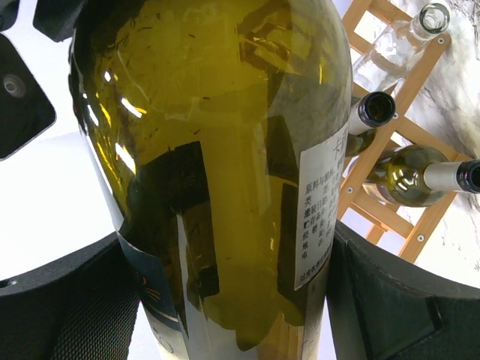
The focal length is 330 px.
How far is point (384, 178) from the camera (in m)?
0.394
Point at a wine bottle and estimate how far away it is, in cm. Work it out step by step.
Position in the image: (415, 175)
Endpoints: (425, 205), (436, 150)
Apparent size = √((436 - 425)² + (205 - 150)²) = 56 px
Real size ≈ 6.2 cm
Distance from the camera = focal length · real size / apparent size = 330 · 6.2 / 56 = 36.5 cm
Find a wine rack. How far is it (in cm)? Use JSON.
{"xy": [379, 213], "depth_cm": 40.2}
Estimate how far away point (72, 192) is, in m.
0.765
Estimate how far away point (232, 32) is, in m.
0.061
